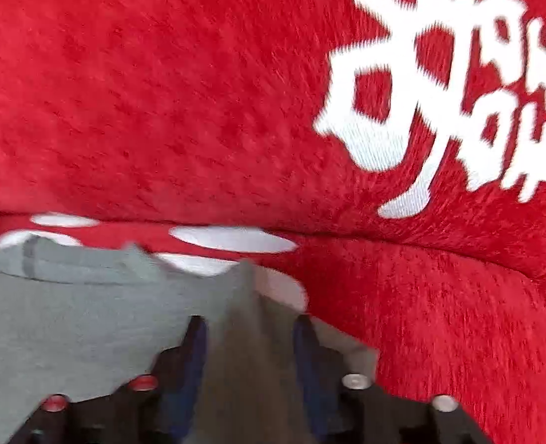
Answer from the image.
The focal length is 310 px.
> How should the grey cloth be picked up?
Pinch a loose fold gently
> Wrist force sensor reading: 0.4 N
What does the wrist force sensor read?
The wrist force sensor reads 0.4 N.
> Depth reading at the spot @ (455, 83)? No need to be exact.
~13cm
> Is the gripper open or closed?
It is open
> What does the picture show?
A dark two-fingered gripper is in front of a grey cloth lying against plush red fabric with white markings.
